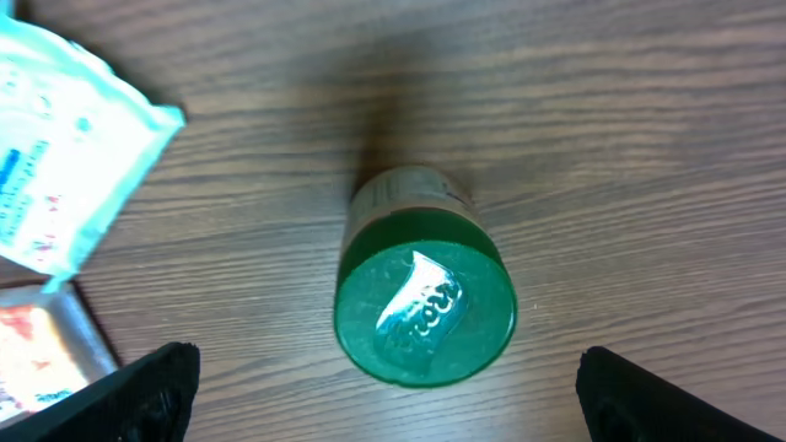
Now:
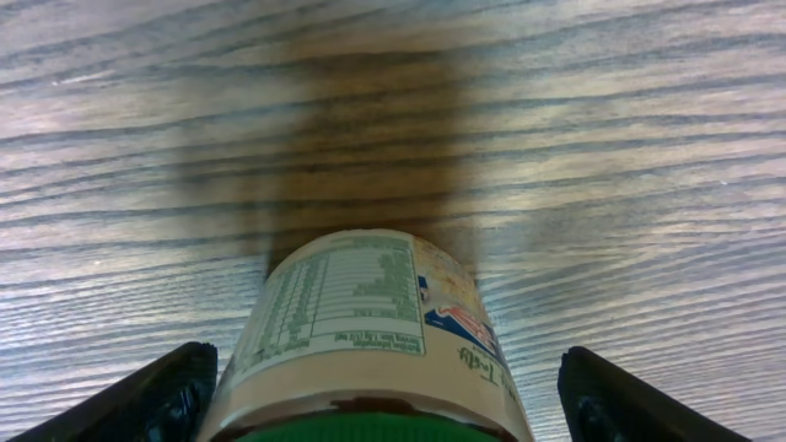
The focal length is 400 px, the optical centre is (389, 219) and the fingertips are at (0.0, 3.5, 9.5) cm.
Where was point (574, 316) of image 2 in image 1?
[528, 225]
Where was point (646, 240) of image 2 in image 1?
[566, 179]
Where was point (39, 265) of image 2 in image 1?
[226, 185]
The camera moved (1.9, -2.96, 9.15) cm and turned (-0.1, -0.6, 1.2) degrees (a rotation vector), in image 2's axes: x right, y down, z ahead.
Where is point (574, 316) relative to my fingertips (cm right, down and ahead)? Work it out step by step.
Same point in image 1: (528, 225)
Lens distortion: small
Corrected for the turn = (528, 225) rotated by (0.1, 0.6, -1.2) degrees = (533, 221)
Disparity in y = 221 − 316 = -95 px
Pixels from centre = 221 − 219 = 2 px
Depth = (focal length × move down − pixels from centre × move ahead) / disparity = (400 × (-2.96) − 2 × 9.15) / (-95) = (-1184 − 18.3) / (-95) = -1202.3 / (-95) = 12.7 cm
Right of the camera = (x − centre x) × depth / focal length = (574 − 389) × 12.7 / 400 = 5.9 cm
Down from the camera = (y − centre y) × depth / focal length = (316 − 219) × 12.7 / 400 = 3.1 cm
Offset = (right, down, depth) − fingertips = (5.9, 3.1, 12.7) − (0.0, 3.5, 9.5) = (5.9, -0.4, 3.2) cm
If I closed now, would that point be between the fingertips? no
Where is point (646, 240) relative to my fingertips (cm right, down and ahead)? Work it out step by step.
Same point in image 1: (566, 179)
Lens distortion: small
Corrected for the turn = (566, 179) rotated by (0.1, 0.6, -1.2) degrees = (570, 174)
Disparity in x = 570 − 646 = -76 px
Pixels from centre = 570 − 389 = 181 px
Depth = (focal length × move right − pixels from centre × move ahead) / disparity = (400 × 1.9 − 181 × 9.15) / (-76) = (760 − 1656.15) / (-76) = -896.15 / (-76) = 11.8 cm
Right of the camera = (x − centre x) × depth / focal length = (646 − 389) × 11.8 / 400 = 7.6 cm
Down from the camera = (y − centre y) × depth / focal length = (240 − 219) × 11.8 / 400 = 0.6 cm
Offset = (right, down, depth) − fingertips = (7.6, 0.6, 11.8) − (0.0, 3.5, 9.5) = (7.6, -2.9, 2.3) cm
If I closed now, would that point be between the fingertips? no
